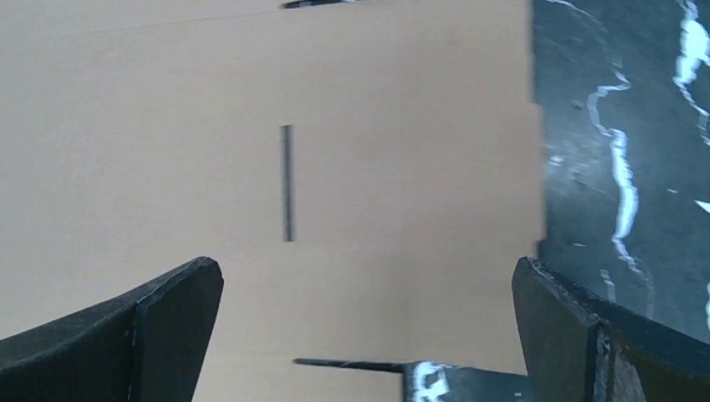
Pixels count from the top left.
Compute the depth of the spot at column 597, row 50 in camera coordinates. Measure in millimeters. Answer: approximately 232 mm
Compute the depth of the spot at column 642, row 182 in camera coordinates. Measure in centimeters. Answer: approximately 22.6 cm
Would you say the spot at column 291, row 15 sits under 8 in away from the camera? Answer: no
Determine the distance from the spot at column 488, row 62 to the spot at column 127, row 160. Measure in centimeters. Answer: approximately 20.4 cm
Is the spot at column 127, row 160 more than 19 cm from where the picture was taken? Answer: yes
